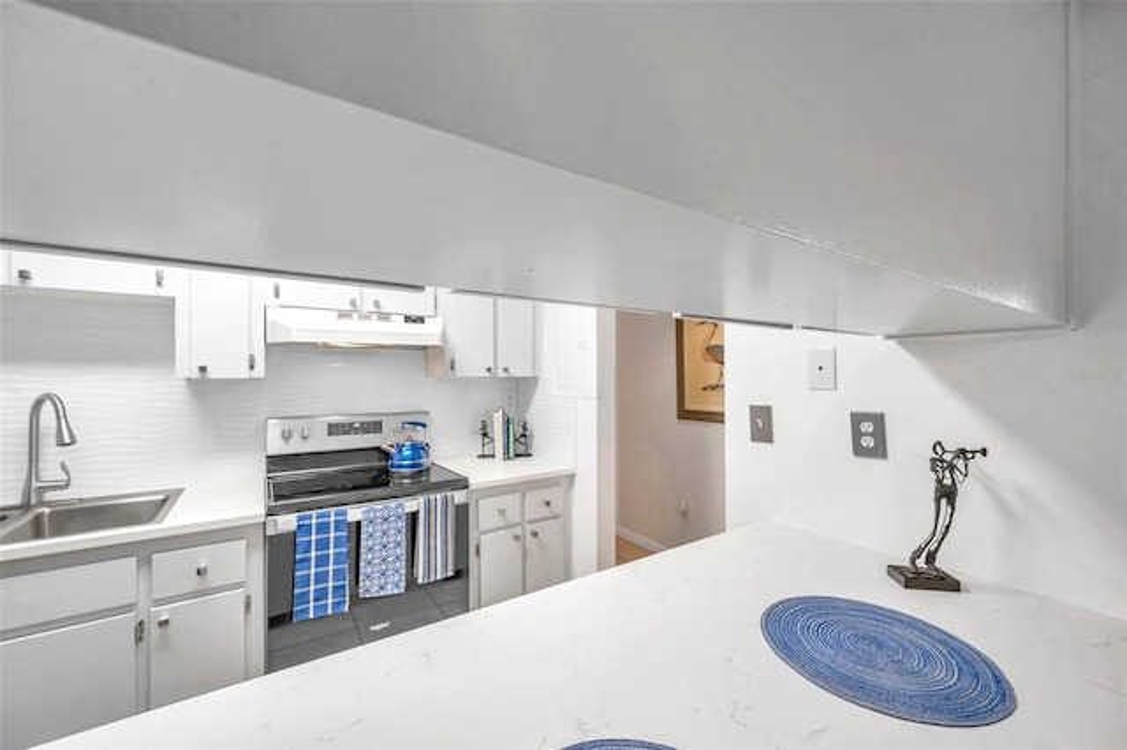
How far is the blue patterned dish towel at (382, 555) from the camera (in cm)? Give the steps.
Edges: (382, 504), (380, 597)
True size ≈ 39.2 cm
Size in pixels = √((382 − 380)² + (597 − 504)²) = 93 px
Focal length ≈ 470 px
Depth = focal length × true size ÷ size in pixels = 470 × 39.2 ÷ 93 = 198.1 cm
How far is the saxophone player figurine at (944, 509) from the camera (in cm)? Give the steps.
Edges: (940, 440), (912, 589)
True size ≈ 31.6 cm
Size in pixels = √((940 − 912)² + (589 − 440)²) = 152 px
Depth = focal length × true size ÷ size in pixels = 470 × 31.6 ÷ 152 = 97.7 cm
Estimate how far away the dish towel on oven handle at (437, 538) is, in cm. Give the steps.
Edges: (434, 494), (434, 582)
True size ≈ 38.8 cm
Size in pixels = 582 − 494 = 88 px
Depth = focal length × true size ÷ size in pixels = 470 × 38.8 ÷ 88 = 207.2 cm
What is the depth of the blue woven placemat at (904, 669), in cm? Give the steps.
Edges: (760, 619), (1017, 705)
True size ≈ 41.4 cm
Size in pixels = √((1017 − 760)² + (705 − 619)²) = 271 px
Depth = focal length × true size ÷ size in pixels = 470 × 41.4 ÷ 271 = 71.8 cm
